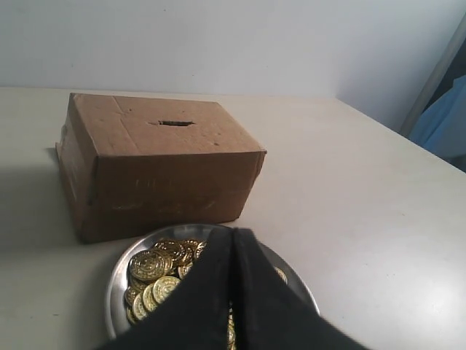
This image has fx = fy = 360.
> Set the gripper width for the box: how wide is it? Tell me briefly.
The box: about 15.6 cm.
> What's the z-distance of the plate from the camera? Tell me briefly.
28.7 cm.
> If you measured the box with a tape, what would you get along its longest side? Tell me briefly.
Estimated 22.6 cm.
